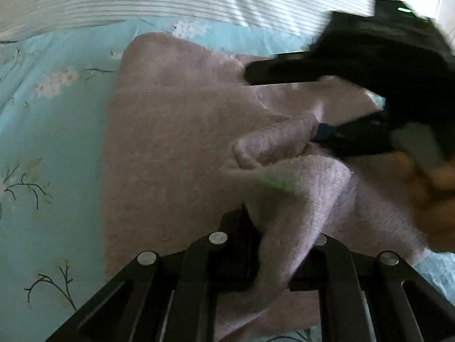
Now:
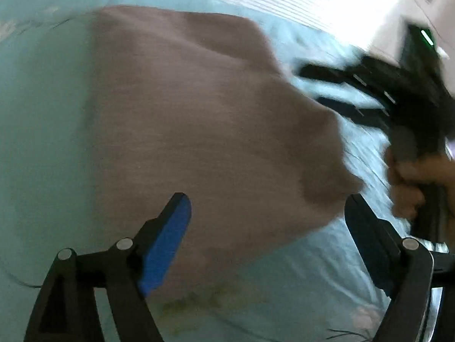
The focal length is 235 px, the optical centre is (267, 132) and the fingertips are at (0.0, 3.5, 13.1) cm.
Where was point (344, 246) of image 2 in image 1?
[450, 270]
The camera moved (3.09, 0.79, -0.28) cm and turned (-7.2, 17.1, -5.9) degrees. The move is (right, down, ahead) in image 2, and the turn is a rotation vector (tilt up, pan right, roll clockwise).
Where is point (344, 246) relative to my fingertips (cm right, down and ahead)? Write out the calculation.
Same point in image 1: (450, 270)
Lens distortion: too large to triangulate
Depth: about 19.5 cm
Right of the camera: about 7.3 cm
Down from the camera: about 10.8 cm
Offset = (right, down, depth) - fingertips = (7.3, 10.8, 19.5) - (0.0, 3.5, 13.1) = (7.3, 7.3, 6.4) cm
Between the fingers? no
